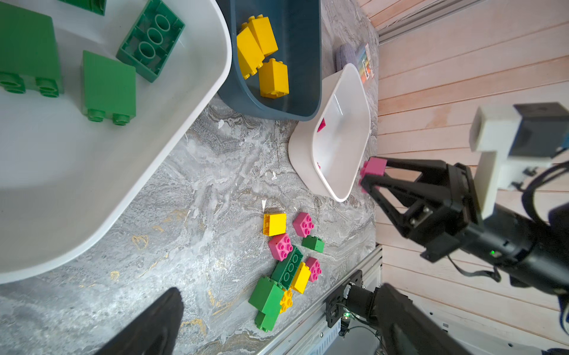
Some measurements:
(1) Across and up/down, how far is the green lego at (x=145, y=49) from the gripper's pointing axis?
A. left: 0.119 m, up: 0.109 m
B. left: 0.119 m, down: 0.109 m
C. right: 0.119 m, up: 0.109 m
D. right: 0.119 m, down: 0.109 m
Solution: A.
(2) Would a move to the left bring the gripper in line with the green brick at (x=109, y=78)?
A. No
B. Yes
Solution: B.
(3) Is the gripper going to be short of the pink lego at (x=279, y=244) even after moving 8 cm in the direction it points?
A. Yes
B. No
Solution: A.
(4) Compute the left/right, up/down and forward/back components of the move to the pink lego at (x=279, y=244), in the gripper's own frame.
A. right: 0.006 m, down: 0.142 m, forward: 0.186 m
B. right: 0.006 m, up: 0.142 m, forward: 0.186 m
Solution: A.
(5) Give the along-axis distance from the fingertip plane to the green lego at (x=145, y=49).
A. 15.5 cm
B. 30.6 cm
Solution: A.
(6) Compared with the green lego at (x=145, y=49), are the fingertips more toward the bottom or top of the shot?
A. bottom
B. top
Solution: A.
